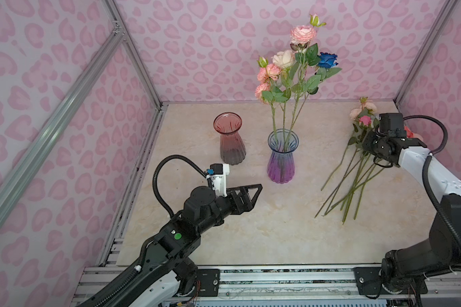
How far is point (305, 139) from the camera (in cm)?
109.7
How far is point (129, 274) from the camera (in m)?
0.49
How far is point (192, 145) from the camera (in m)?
1.08
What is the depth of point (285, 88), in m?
0.80
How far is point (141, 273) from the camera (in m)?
0.50
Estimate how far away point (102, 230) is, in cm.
86.8
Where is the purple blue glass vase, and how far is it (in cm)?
(283, 143), 87.0 cm
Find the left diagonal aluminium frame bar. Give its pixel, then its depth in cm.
(94, 68), 78.6 cm
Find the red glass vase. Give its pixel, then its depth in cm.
(233, 151), 93.9 cm
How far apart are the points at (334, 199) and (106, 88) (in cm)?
91.0
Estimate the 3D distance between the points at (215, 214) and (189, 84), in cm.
75.7
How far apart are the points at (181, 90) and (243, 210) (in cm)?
75.8
